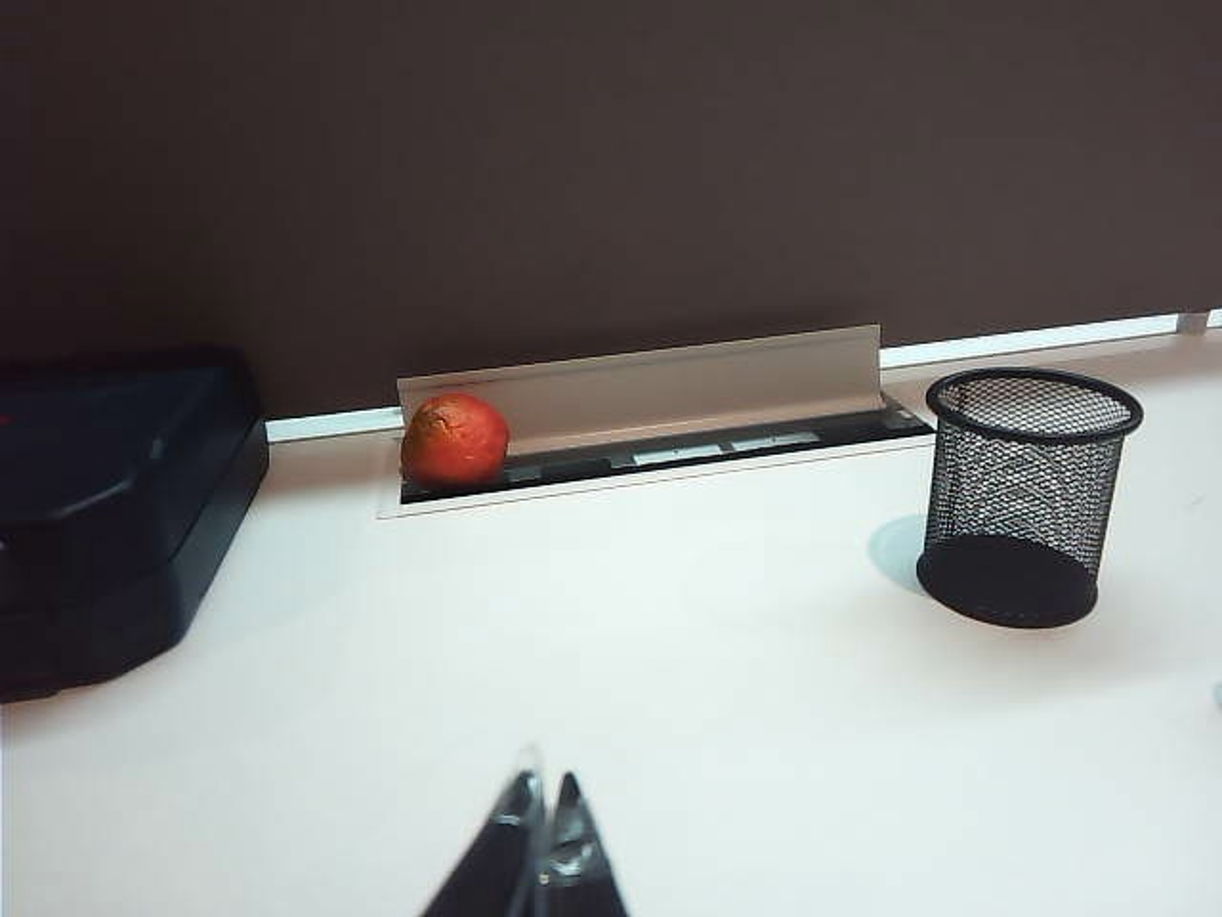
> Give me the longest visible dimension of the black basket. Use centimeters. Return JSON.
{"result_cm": 12.5}
